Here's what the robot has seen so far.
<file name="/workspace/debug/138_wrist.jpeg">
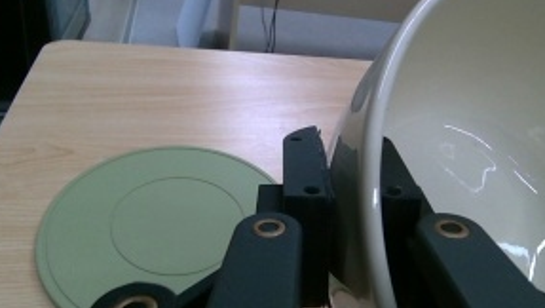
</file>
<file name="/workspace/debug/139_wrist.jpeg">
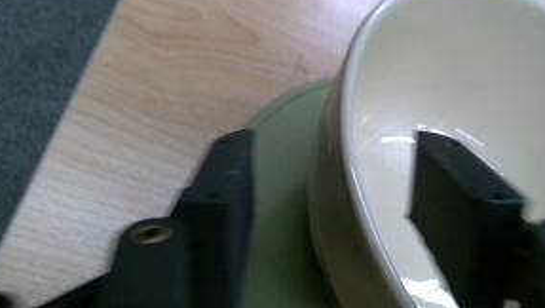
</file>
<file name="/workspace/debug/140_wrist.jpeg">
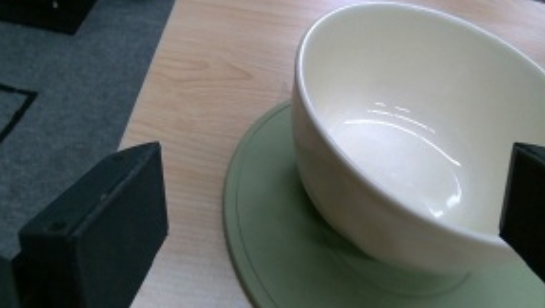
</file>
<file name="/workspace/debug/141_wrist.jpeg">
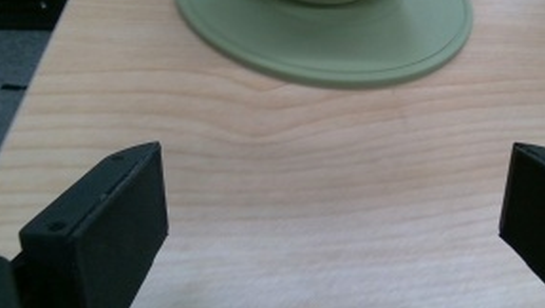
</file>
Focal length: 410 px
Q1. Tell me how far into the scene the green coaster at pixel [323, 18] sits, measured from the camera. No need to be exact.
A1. 20 cm

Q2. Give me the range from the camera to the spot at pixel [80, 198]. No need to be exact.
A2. 7 cm

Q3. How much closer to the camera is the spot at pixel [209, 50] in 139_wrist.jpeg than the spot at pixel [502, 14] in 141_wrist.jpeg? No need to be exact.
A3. 6 cm

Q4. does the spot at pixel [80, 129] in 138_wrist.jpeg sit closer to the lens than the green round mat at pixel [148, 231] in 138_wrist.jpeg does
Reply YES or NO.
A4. NO

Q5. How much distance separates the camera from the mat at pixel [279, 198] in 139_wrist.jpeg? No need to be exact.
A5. 14 cm

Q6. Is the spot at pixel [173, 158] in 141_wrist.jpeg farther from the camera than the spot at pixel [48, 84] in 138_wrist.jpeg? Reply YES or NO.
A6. NO

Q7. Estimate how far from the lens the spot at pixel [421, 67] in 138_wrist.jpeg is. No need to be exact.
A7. 15 cm

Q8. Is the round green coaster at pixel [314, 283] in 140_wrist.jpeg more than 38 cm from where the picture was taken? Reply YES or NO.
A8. NO

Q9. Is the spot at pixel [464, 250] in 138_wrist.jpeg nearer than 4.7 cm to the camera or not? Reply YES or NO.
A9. NO

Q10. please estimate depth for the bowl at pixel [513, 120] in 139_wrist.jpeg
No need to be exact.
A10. 16 cm

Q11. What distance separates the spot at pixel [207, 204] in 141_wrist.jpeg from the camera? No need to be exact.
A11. 14 cm

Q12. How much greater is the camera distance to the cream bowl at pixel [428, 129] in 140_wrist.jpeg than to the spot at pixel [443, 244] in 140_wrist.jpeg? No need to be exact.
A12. 9 cm

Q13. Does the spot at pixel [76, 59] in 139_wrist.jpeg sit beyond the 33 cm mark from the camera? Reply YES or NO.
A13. YES

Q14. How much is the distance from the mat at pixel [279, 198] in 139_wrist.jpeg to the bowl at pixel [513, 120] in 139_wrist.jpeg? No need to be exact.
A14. 10 cm

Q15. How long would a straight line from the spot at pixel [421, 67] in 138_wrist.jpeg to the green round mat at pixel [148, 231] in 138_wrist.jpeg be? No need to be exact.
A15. 19 cm

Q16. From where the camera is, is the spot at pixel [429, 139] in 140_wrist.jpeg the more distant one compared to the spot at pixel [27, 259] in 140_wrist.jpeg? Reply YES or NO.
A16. YES

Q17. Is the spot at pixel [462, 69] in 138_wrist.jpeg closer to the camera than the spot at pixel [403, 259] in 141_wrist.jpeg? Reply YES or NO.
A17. NO

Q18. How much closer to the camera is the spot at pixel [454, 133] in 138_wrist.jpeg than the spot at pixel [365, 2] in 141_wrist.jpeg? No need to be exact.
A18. 4 cm

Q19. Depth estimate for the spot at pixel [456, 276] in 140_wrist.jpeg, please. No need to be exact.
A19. 18 cm

